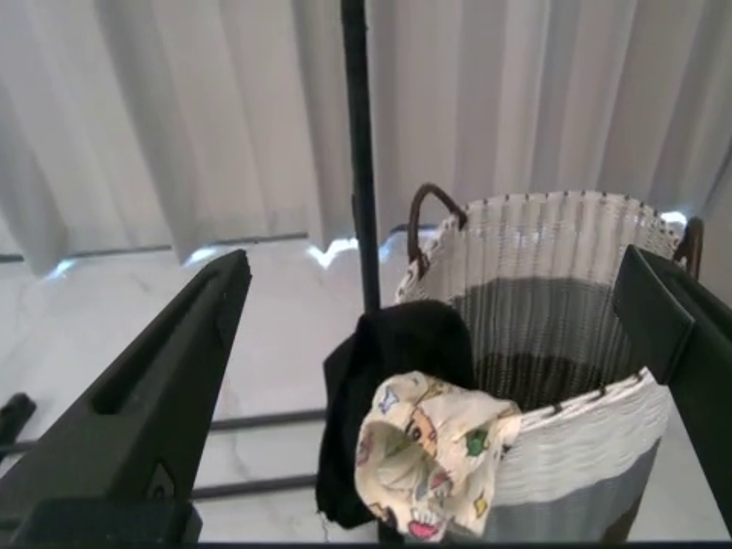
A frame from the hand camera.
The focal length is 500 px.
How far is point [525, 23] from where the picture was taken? approx. 4.0 feet
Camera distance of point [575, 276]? approx. 2.6 feet
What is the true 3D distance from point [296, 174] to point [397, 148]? approx. 1.0 feet
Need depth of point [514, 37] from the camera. approx. 4.0 feet
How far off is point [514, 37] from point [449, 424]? approx. 3.9 feet
